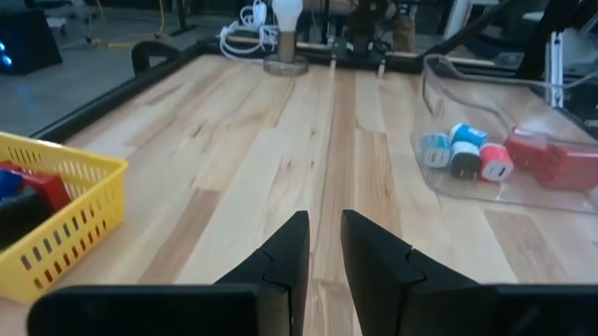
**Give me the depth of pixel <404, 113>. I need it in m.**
Approximately 0.500 metres

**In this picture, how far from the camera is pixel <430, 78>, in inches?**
Approximately 13.5 inches

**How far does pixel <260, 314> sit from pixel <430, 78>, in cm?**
Approximately 36.5 centimetres

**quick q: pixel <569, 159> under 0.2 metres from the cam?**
Nope

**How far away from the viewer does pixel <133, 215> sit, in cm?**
Approximately 27.9 centimetres

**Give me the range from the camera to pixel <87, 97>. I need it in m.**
Approximately 2.614 metres

